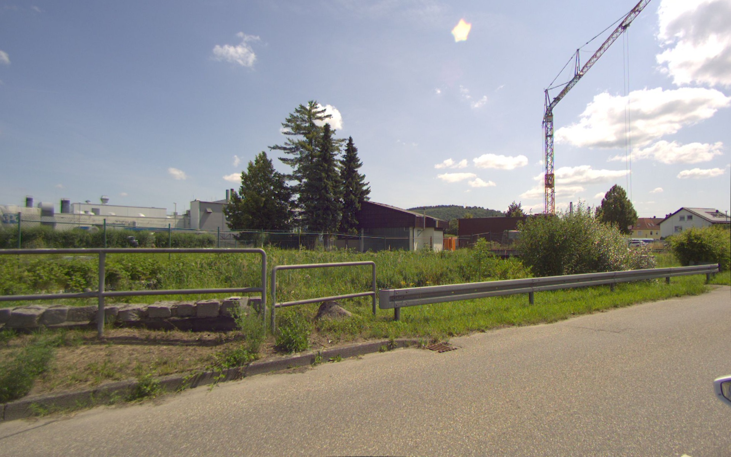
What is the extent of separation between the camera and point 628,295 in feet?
32.2

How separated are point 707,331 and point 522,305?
2.88m

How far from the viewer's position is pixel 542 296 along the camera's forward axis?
30.3ft

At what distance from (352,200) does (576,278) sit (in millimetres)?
34404

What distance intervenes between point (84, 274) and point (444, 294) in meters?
12.4

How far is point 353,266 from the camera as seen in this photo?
21502mm

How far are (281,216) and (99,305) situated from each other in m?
36.2

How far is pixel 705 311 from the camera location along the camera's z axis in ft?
26.6

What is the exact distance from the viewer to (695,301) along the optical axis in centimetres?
931

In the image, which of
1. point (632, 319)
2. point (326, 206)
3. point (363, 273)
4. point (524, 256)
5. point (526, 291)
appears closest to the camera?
point (632, 319)

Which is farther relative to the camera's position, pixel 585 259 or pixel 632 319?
pixel 585 259

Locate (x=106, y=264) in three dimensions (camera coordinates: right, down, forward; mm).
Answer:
(-9634, 1170, 13812)

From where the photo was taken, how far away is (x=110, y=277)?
1399cm

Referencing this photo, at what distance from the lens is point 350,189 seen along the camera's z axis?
4467 centimetres

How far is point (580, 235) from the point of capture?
1265cm

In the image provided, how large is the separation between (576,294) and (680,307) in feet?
6.90

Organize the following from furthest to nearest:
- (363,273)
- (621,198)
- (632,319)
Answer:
(621,198), (363,273), (632,319)

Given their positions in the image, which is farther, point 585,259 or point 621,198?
point 621,198

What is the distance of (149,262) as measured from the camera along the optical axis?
15.3 metres

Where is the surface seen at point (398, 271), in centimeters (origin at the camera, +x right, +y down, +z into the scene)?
(177, 228, 2214)

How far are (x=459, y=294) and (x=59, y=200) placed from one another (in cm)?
8417

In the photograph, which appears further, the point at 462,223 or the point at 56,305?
the point at 462,223

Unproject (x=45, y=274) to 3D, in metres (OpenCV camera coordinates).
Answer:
(-10.30, 1.32, 11.95)
